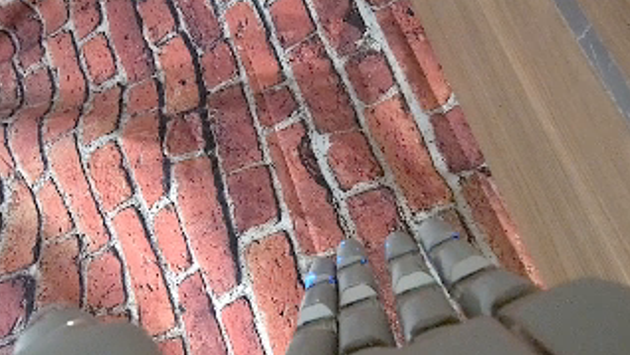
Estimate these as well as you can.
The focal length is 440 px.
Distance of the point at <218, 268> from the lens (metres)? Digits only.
0.530
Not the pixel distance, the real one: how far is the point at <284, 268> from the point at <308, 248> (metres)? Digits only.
0.036
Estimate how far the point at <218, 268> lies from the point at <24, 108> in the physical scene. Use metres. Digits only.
0.540
